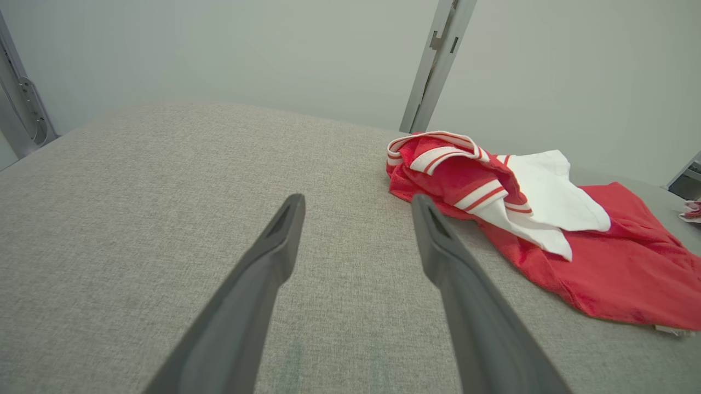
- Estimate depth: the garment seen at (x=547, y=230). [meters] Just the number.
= 0.251
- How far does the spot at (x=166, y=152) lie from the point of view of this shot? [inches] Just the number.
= 10.9
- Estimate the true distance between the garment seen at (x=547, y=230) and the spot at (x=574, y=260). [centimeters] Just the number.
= 3.8
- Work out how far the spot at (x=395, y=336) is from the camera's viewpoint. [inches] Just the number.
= 6.7
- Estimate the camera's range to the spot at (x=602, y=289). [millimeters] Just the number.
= 217
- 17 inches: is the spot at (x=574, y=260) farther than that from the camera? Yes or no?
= no
